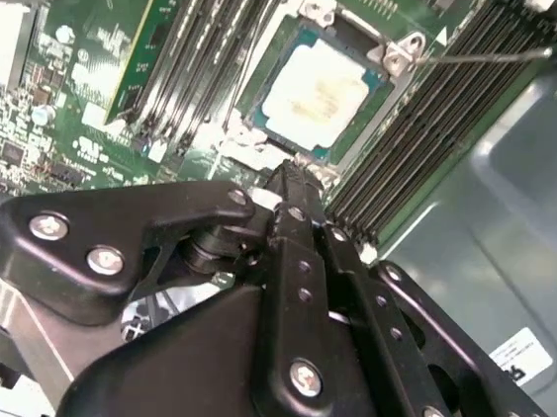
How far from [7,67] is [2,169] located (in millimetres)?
65

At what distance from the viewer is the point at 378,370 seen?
76 millimetres

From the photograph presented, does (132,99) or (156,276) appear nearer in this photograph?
(156,276)

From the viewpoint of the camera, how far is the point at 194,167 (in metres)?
0.223

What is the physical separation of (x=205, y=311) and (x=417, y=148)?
178 mm

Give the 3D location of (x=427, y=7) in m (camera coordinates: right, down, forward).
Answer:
(0.069, -0.093, 0.183)

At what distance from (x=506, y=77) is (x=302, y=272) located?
17.3 cm

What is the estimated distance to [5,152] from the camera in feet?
0.707

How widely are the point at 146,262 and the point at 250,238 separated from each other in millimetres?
30

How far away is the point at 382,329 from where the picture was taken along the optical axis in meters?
0.084

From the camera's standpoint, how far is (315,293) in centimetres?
8.5

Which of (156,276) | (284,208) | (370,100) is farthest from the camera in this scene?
(370,100)

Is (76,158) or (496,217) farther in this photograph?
(76,158)

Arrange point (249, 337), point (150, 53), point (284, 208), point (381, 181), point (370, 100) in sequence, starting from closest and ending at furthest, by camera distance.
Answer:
point (249, 337) < point (284, 208) < point (150, 53) < point (370, 100) < point (381, 181)

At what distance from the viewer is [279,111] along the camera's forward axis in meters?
0.199

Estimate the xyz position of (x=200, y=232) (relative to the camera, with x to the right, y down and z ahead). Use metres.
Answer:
(-0.021, 0.007, 0.105)

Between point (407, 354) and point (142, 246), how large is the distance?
0.189 ft

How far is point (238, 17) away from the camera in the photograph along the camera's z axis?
0.598ft

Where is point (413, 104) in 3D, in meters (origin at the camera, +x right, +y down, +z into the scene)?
(0.069, -0.054, 0.204)

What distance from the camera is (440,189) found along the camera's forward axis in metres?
0.228

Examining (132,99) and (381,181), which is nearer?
(132,99)

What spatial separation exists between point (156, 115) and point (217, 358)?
0.545 feet

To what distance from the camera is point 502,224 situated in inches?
7.12
